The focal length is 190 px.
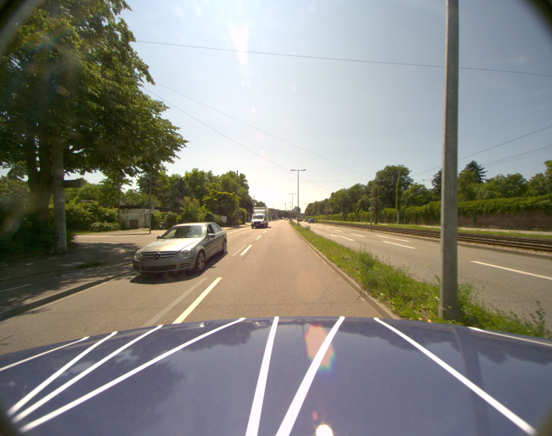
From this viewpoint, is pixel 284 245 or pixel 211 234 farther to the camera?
pixel 284 245

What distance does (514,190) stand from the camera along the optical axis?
54.5 metres

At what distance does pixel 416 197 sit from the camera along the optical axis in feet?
127

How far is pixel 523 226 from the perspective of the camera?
61.8ft

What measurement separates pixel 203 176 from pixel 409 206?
229 feet

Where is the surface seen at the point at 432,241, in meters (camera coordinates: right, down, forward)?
(10.84, 1.47, 13.49)

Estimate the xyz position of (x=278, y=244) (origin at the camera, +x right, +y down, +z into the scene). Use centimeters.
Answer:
(11, 153, 1221)

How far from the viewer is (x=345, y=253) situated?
7.97 metres

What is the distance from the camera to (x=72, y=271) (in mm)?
6600

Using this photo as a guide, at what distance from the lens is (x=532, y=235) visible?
52.6ft

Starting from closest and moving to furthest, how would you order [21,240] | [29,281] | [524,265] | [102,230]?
[29,281] → [524,265] → [21,240] → [102,230]

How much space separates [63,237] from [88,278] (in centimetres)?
444

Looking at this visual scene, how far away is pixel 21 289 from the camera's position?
4.74 metres

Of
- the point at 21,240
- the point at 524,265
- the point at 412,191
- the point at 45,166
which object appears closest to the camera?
the point at 524,265

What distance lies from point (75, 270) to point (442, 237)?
33.3ft

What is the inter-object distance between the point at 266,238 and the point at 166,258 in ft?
34.4

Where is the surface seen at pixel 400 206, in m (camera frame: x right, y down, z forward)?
(24.03, -2.72, 37.61)

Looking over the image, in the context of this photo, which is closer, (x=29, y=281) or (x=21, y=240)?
(x=29, y=281)

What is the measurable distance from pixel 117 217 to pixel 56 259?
71.2 ft

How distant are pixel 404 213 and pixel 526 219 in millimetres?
18050

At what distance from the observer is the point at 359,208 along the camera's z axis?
5847 cm

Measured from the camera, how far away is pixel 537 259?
757 cm

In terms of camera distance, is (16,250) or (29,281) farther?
(16,250)
